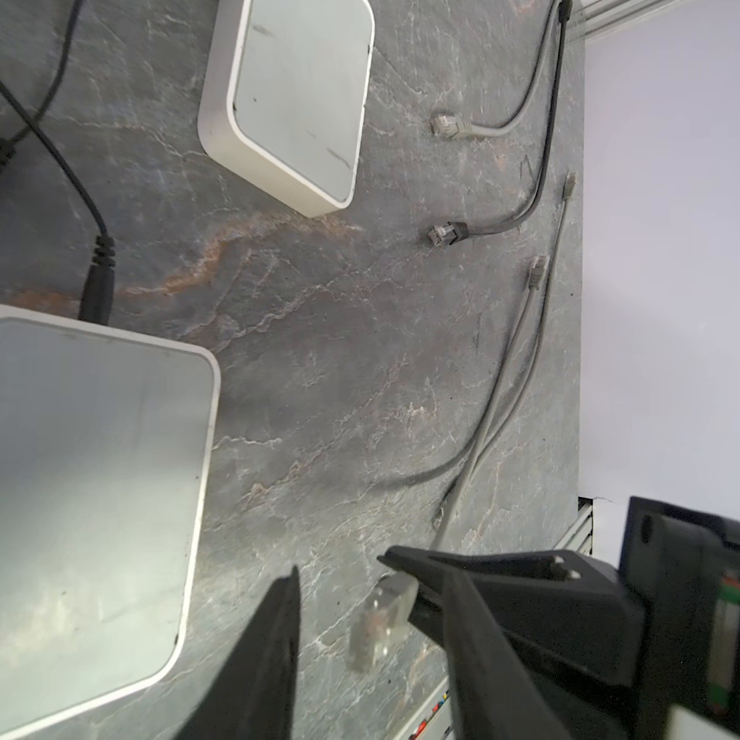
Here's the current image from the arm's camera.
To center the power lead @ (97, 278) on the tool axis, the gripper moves 79 millimeters to the left and 52 millimeters up.
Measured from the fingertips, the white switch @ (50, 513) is 87 millimeters away.
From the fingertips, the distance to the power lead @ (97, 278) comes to 115 millimeters.
